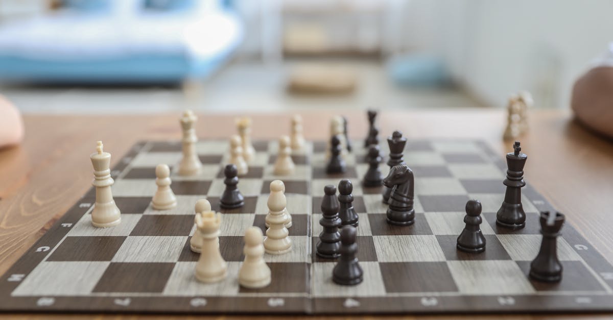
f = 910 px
the white chess piece at (103, 191) estimated length: 6.0cm
the black chess piece at (513, 191) end-to-end length: 6.0cm
camera-to-white chess piece at (103, 191) distance: 62.7cm
